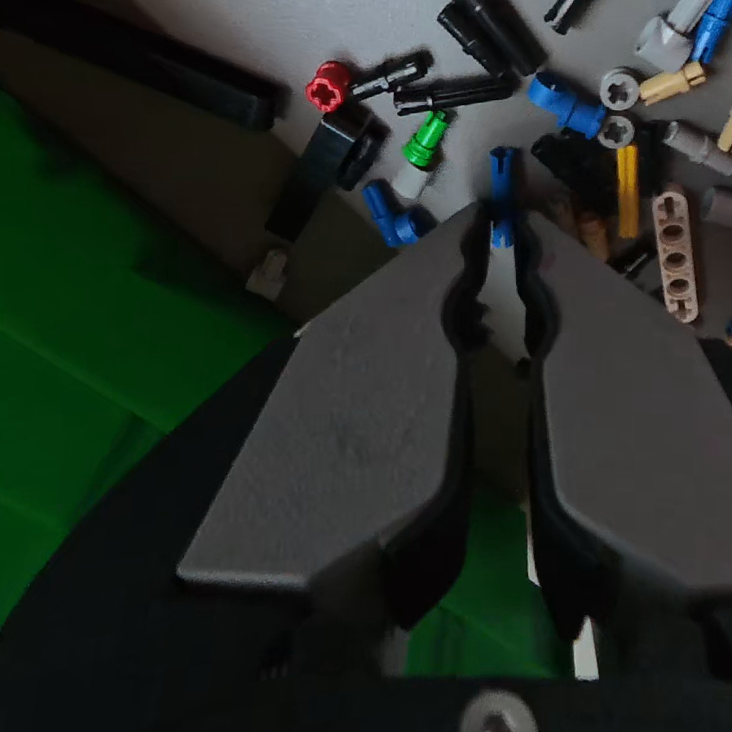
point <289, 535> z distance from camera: 75 millimeters
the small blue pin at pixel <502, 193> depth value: 136 millimeters
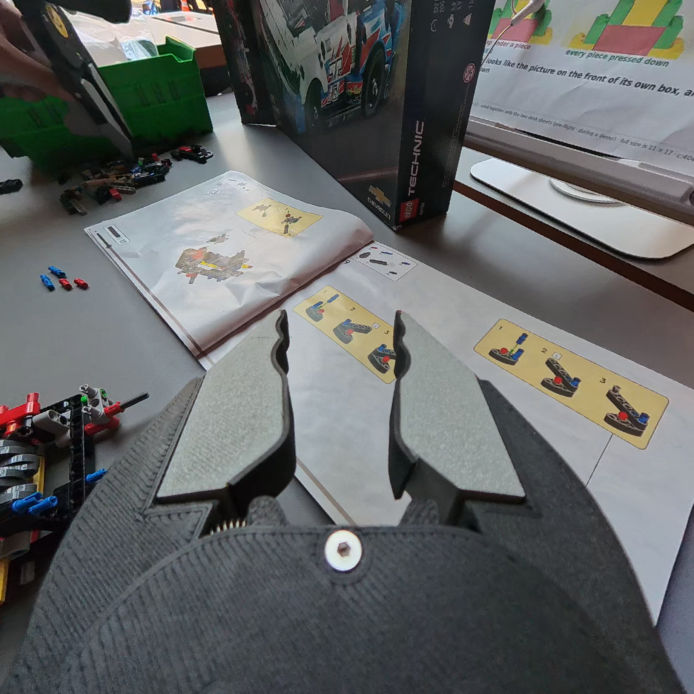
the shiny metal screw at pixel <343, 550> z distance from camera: 53 millimeters
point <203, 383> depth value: 89 millimeters
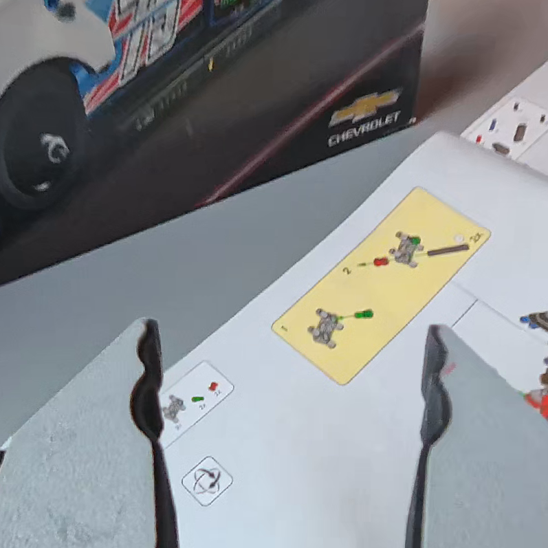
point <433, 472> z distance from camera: 81 millimeters
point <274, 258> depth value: 289 millimeters
